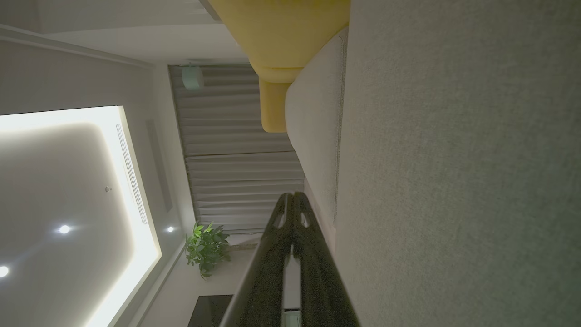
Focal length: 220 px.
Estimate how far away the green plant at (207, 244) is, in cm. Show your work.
Real span ~ 79.9 cm
Opposite edges: (206, 225), (209, 276)
Span in pixels = sqrt((209 - 206)**2 + (276 - 225)**2) = 51 px
Depth = focal length * real span / span in pixels = 220 * 79.9 / 51 = 344.7 cm
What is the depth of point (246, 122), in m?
3.709
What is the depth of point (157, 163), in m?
3.506
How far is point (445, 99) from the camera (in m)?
0.146
